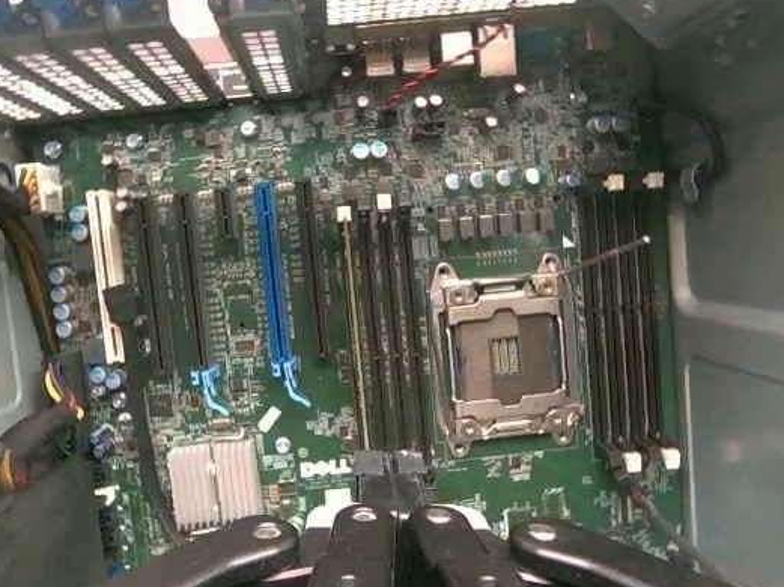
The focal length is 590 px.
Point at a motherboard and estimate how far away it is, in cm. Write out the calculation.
Position in the image: (304, 285)
Opposite edges: (56, 322), (667, 288)
Size in the image = √((667 − 56)² + (322 − 288)²) = 612 px
Physical size ≈ 32.3 cm
Depth = focal length × physical size / size in the image = 590 × 32.3 / 612 = 31.1 cm
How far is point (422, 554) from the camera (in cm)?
9.7
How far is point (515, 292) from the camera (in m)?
0.308
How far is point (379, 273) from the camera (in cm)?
31.0
